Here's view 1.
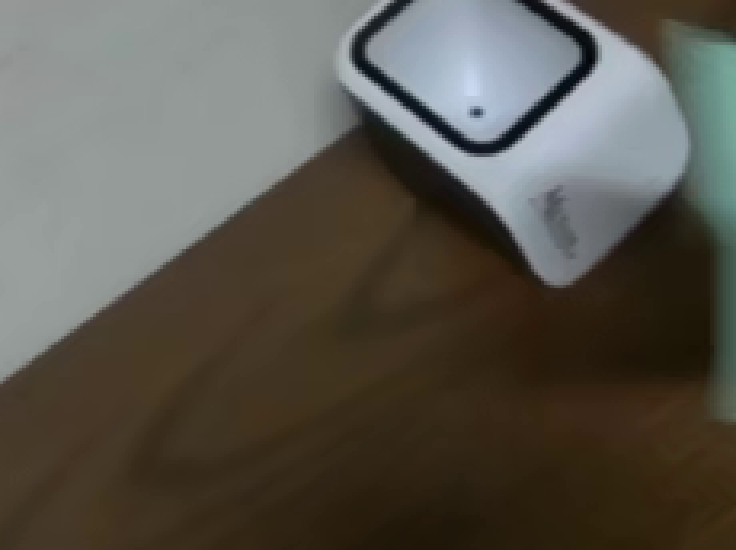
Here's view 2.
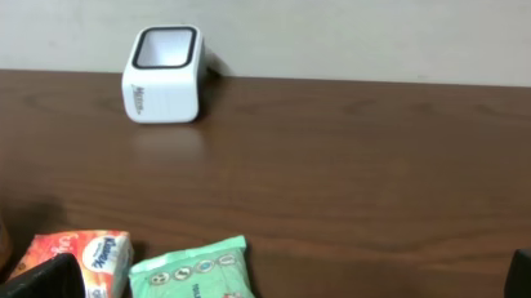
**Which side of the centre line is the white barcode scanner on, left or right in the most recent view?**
left

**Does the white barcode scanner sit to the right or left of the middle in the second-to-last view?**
right

